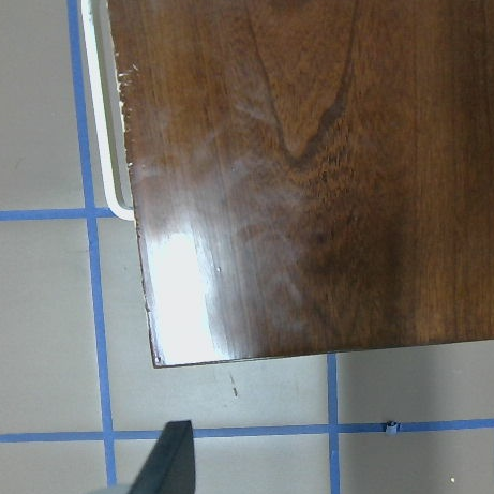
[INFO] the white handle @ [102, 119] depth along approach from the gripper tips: 7.8 in
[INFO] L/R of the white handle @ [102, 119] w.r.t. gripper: left
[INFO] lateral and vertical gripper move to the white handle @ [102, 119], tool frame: 6.0 in left, 5.0 in up
